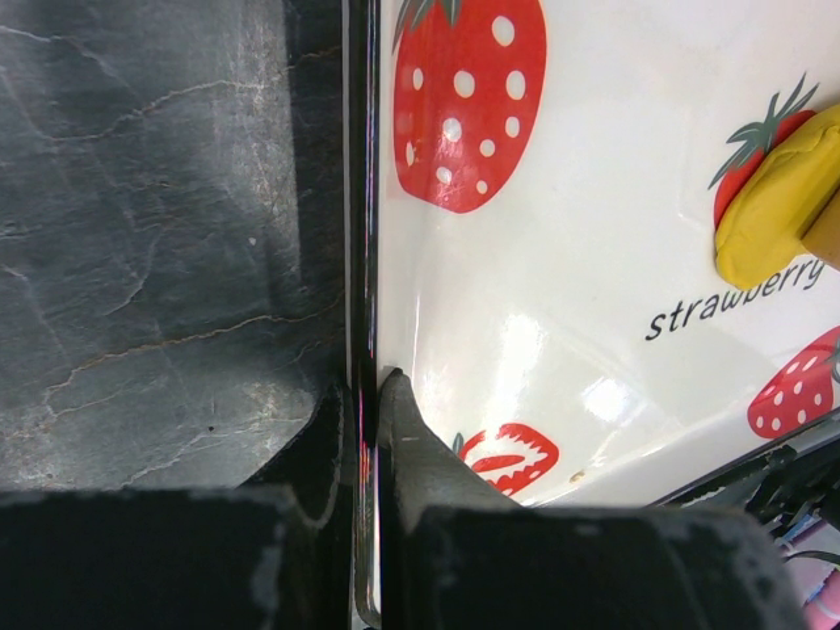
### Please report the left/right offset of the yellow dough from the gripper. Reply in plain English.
Compared with the fingertips, the yellow dough sits off to the side by 0.135 metres to the right.

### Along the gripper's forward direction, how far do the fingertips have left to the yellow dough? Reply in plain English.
Depth-wise, along the approach, the yellow dough lies in front of the fingers by 0.066 metres.

